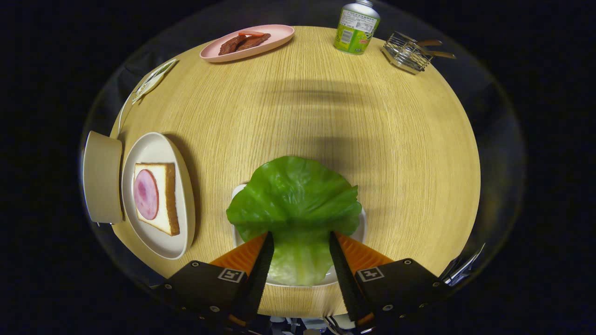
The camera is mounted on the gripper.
Q1. Need the closer of the spot at pixel 217,233 and the spot at pixel 187,221 to the camera. Tell me briefly.
A1. The spot at pixel 187,221.

Q2. distance camera the spot at pixel 340,240
Answer in a sentence.
A2. The depth is 4.6 inches.

Q3. Give me the range from the camera to the spot at pixel 229,198. Answer in a sentence.
A3. The depth is 6.1 inches.

Q4. How far is the spot at pixel 254,117 from me, looking through this camera? Answer in a sentence.
A4. I'd estimate 6.6 inches.

Q5. Report the depth value at the spot at pixel 347,121. Tell me briefly.
A5. Maybe 6.6 inches.

Q6. Estimate the camera's range to the spot at pixel 406,83. Tell me briefly.
A6. Close to 7.3 inches.

Q7. distance the spot at pixel 340,240 and the spot at pixel 347,121
Answer in a sentence.
A7. I'd say 5.8 inches.

